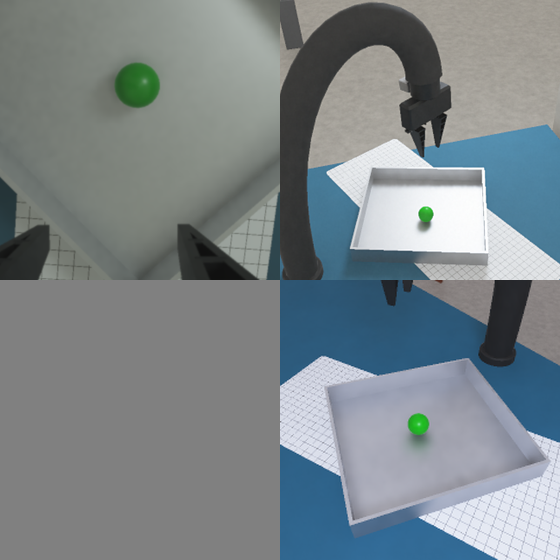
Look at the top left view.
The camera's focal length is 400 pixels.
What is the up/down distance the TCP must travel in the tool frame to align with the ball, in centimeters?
3.9cm up
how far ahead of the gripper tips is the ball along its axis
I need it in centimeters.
About 20.1cm
